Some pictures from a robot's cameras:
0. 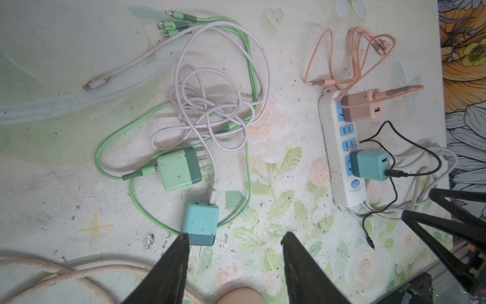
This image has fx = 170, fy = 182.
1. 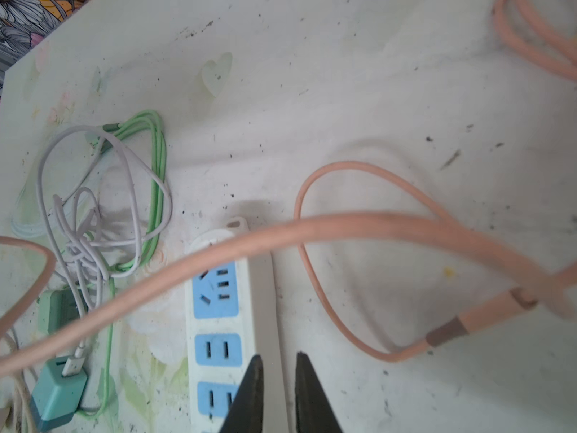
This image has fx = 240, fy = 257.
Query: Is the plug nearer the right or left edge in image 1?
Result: Left.
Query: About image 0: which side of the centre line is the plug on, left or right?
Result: Right.
